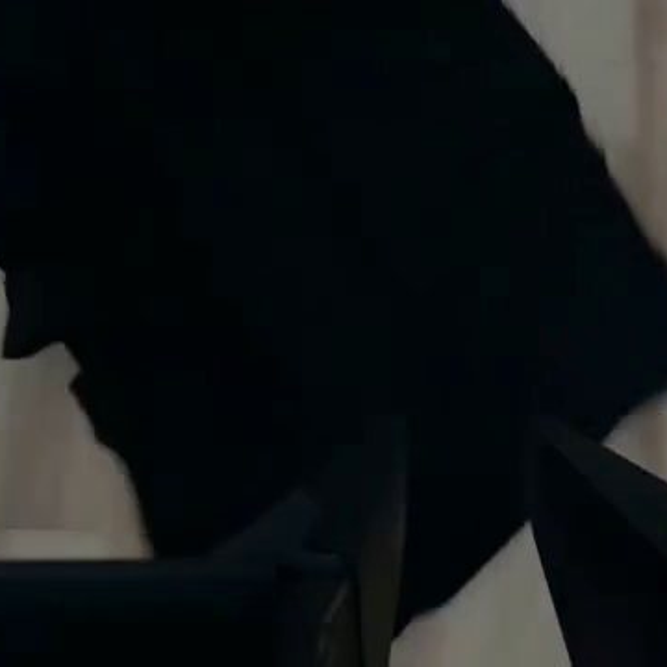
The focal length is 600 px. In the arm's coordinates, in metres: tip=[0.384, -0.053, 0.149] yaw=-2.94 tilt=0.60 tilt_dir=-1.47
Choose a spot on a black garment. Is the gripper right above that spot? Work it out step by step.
Black garment: pixel (282, 195)
Where the gripper would land: (428, 469)
Gap right in the picture ≈ -0.063 m
Gap up in the picture ≈ 0.115 m
Picture right, in the arm's axes = (cos(yaw), sin(yaw)) = (cos(-2.94), sin(-2.94)) = (-0.980, -0.200)
Picture up, in the arm's axes = (-sin(yaw), cos(yaw)) = (0.200, -0.980)
Move = gap right × picture right + gap up × picture up = -0.063 × (-0.980, -0.200) + 0.115 × (0.200, -0.980) = (0.085, -0.100) m
New position = tip + move = (0.384, -0.053) + (0.085, -0.100) = (0.469, -0.153) m
Distance to move = √(0.085² + (-0.100)²) = 0.131 m
Lined up (within 0.02 m)? 0.131 ≥ 0.02, so no
